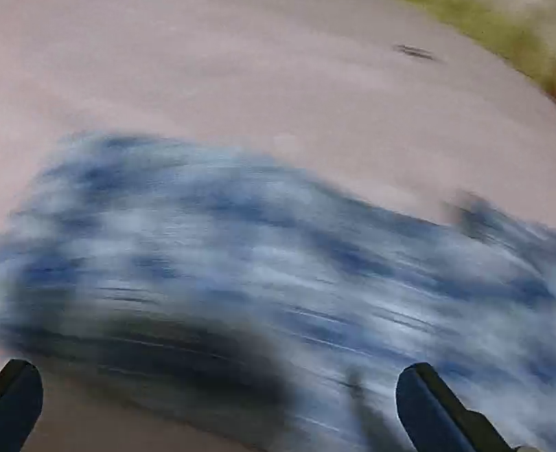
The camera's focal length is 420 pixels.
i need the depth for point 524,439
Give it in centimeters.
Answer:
15.8 cm.
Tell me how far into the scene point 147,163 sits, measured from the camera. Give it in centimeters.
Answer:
19.8 cm.
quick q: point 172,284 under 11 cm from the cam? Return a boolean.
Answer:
False
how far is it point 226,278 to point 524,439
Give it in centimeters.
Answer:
16.2 cm.
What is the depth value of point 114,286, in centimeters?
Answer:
14.4 cm.
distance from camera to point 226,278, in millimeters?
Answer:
164 mm.
